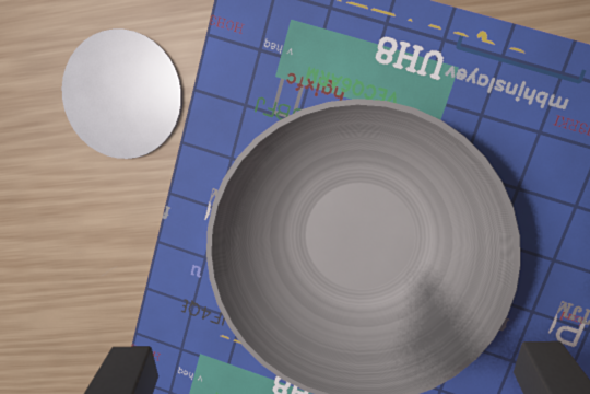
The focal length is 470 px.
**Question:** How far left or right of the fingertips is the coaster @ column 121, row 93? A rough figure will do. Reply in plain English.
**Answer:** The left-right offset of the coaster with respect to the end effector is 13 cm left.

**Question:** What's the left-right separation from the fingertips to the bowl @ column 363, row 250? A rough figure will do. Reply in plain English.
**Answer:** The side-to-side move that centers the gripper on the bowl is 3 cm right.

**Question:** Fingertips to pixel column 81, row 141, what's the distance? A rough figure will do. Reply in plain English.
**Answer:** Distance from the fingertips to pixel column 81, row 141: 28 cm.

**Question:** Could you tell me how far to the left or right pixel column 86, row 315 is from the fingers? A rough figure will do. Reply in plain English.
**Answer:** The off-center distance of pixel column 86, row 315 from the gripper centerline is 17 cm left.

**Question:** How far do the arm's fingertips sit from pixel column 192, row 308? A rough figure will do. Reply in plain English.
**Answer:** The distance separating pixel column 192, row 308 from the fingertips is 24 cm.

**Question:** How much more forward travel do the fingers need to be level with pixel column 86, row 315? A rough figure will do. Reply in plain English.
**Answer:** The remaining forward travel before the fingers are even with pixel column 86, row 315 is 18 cm.

